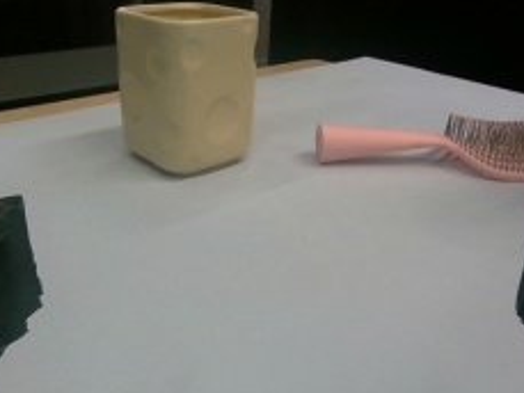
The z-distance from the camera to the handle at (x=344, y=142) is 38.2 cm.
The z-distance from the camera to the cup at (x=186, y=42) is 31.3 cm.
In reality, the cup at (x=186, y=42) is 9.6 cm wide.
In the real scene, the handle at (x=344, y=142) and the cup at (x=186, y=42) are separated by 14.6 cm, point to point.
